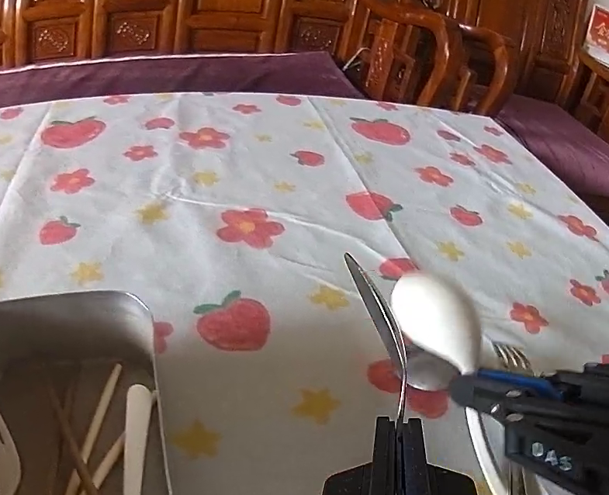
Measured from the camera, the spot at pixel 14,175 is 0.41 m away.
For the spot at pixel 34,137 versus the spot at pixel 366,315, closer to the camera is the spot at pixel 366,315.
When the spot at pixel 244,241 and the spot at pixel 599,416 are compared by distance to the camera, the closer is the spot at pixel 599,416.
